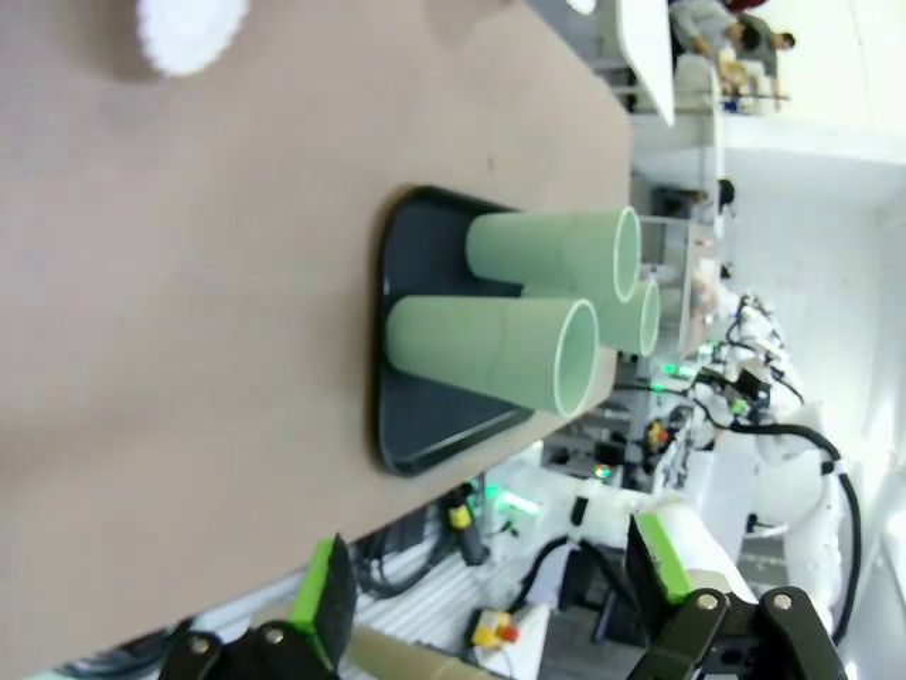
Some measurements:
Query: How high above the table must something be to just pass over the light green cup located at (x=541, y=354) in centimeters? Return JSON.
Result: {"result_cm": 15.7}
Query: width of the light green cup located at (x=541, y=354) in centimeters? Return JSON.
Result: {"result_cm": 7.2}
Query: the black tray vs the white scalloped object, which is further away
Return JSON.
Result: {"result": "black tray"}
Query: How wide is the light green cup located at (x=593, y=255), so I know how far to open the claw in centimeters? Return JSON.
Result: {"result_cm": 6.9}
